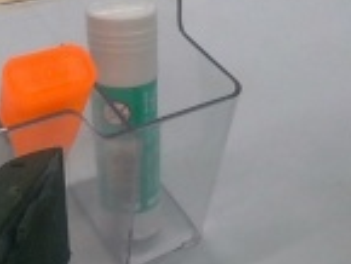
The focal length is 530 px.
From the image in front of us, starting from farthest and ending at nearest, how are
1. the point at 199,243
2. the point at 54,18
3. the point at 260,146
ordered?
the point at 260,146 > the point at 199,243 > the point at 54,18

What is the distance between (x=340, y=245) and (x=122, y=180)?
12.7 cm

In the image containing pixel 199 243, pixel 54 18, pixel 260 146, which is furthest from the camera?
pixel 260 146

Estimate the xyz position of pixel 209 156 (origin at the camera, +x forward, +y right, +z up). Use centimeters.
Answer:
(19.8, 1.3, -0.9)

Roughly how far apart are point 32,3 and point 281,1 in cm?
28.1

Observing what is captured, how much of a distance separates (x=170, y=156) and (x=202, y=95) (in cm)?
3.3

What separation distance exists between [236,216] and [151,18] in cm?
11.1

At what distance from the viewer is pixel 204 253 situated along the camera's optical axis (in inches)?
9.33

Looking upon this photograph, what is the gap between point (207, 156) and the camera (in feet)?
0.648

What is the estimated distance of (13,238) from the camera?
0.239 ft

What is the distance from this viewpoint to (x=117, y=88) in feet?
0.637

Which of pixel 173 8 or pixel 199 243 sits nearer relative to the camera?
pixel 173 8

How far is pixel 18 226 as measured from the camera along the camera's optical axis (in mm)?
75

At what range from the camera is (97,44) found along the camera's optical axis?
19.0 cm

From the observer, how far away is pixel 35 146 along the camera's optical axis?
146mm

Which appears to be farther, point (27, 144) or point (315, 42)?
point (315, 42)

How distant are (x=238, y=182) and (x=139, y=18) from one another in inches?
4.61

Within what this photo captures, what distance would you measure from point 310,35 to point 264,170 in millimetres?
154

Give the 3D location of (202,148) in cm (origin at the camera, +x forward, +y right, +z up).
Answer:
(19.2, 1.0, -0.6)

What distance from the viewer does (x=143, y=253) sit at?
0.724 feet

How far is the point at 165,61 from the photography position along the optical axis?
0.220 metres

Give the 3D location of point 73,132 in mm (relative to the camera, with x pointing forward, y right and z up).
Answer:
(150, -29, 0)
